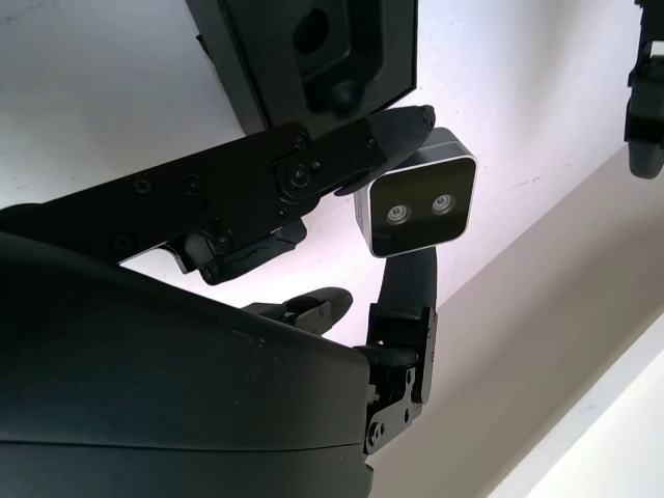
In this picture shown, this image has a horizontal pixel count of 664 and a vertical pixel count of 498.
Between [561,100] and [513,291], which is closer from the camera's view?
[561,100]

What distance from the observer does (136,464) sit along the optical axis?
54 millimetres

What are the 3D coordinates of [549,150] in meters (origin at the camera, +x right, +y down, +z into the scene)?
(0.248, -0.118, 0.481)

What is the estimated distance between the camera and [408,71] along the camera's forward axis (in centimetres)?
18.6

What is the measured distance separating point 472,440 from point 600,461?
0.641 ft

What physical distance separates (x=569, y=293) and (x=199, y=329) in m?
0.816

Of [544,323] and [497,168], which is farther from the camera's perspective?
[544,323]

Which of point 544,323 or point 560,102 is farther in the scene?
point 544,323

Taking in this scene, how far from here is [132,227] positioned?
0.237 ft

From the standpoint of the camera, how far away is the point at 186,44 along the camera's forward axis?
16.4 cm

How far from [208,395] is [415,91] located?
244 millimetres

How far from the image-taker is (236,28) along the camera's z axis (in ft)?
0.437

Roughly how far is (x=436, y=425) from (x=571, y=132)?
20.04 inches

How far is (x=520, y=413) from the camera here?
684mm

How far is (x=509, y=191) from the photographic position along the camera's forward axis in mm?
489

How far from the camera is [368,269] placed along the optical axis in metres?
0.396

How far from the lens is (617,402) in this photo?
591 mm

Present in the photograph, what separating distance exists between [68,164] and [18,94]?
30 millimetres

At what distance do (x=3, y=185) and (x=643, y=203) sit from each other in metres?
0.896

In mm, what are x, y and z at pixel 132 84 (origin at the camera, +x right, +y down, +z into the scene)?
(-83, -66, 161)

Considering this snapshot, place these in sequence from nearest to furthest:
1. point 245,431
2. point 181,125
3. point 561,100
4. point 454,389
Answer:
1. point 245,431
2. point 181,125
3. point 561,100
4. point 454,389

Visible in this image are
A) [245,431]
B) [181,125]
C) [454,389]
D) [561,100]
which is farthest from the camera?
[454,389]

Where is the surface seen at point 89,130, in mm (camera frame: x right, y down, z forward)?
(-100, -48, 161)
